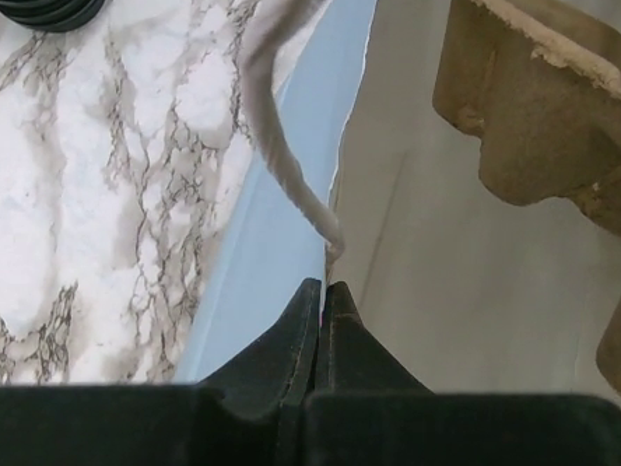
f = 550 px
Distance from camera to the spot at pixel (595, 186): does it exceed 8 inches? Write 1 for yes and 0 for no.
0
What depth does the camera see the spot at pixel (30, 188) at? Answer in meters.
About 0.424 meters from the camera.
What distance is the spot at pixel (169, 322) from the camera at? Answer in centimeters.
The camera is 40.1 centimeters from the spot at pixel (169, 322).
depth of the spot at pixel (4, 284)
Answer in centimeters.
Estimated at 41.1 centimeters.
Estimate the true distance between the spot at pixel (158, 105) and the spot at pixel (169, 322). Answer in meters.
The distance is about 0.167 meters.
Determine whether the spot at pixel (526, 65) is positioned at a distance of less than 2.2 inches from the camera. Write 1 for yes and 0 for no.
0
